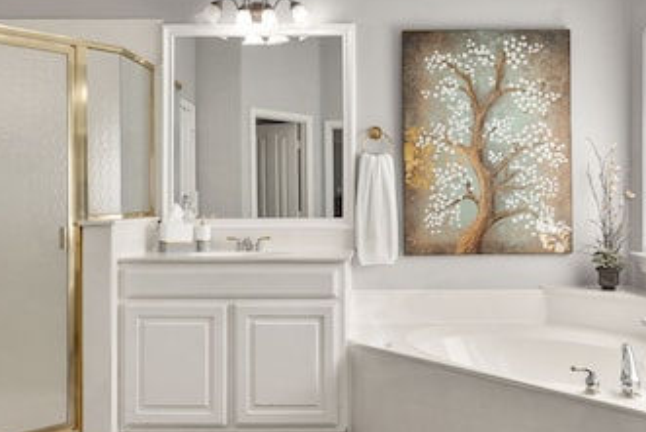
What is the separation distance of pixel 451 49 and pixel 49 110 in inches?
76.2

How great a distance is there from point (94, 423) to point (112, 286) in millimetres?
606

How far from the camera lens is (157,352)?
10.2 feet

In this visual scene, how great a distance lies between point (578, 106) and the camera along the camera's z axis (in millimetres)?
3423

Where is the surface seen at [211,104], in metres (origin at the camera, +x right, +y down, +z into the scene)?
(-0.58, -0.59, 3.62)

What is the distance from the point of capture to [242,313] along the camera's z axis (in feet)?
10.1

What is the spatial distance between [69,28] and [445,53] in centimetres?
199

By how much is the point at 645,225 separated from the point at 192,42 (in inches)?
100

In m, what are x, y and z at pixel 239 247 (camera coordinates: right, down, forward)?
(-0.43, 0.16, 3.53)

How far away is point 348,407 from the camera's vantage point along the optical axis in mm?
3066

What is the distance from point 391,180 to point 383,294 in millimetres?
602

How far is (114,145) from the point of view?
3.26 m

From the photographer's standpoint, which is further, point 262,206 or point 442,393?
point 262,206

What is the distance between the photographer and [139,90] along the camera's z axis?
3.48 m

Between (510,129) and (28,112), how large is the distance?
2.27 metres

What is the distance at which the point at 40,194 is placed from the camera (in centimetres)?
291

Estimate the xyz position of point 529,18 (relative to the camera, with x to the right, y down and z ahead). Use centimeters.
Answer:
(110, -104, 343)

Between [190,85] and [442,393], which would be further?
[190,85]

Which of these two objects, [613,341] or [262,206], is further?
[262,206]

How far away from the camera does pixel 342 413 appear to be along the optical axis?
3051 mm

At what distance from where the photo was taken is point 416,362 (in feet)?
9.09
